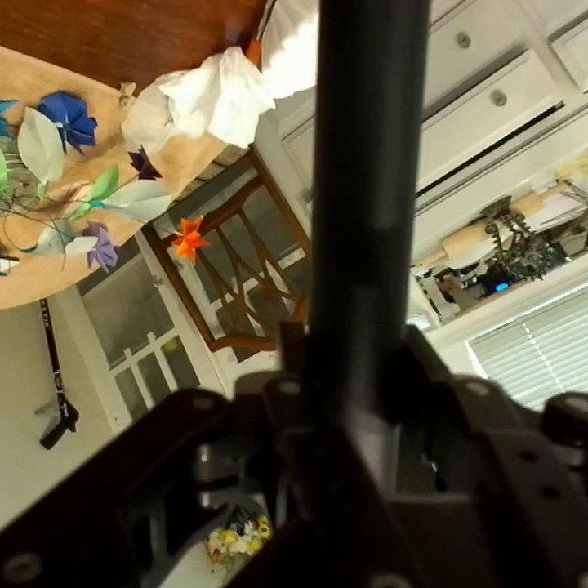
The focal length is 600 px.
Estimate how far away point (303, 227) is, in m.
1.668
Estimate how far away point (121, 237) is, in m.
0.757
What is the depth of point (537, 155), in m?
1.456
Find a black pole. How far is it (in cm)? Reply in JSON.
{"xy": [372, 29], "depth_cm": 12.0}
